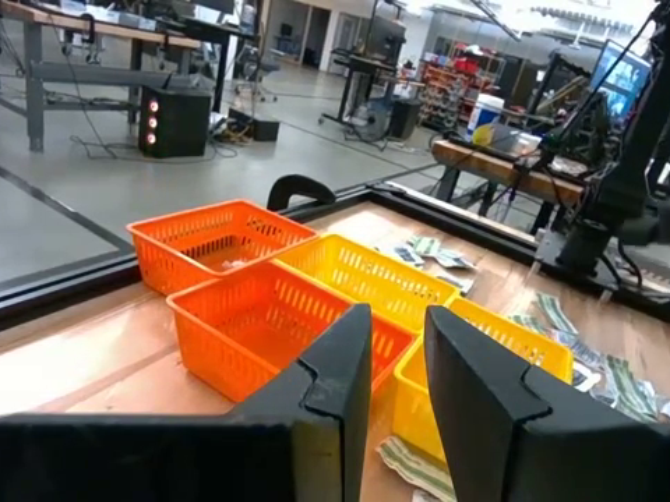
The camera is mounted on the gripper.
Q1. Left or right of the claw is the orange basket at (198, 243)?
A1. Easy: left.

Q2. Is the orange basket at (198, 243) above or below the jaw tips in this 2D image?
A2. In the 2D image, the orange basket at (198, 243) is above the jaw tips.

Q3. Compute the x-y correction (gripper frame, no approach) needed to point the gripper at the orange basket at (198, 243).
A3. Shift 17.8 cm left and 9.3 cm down.

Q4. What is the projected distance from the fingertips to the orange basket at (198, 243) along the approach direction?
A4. I'd say 34.6 cm.

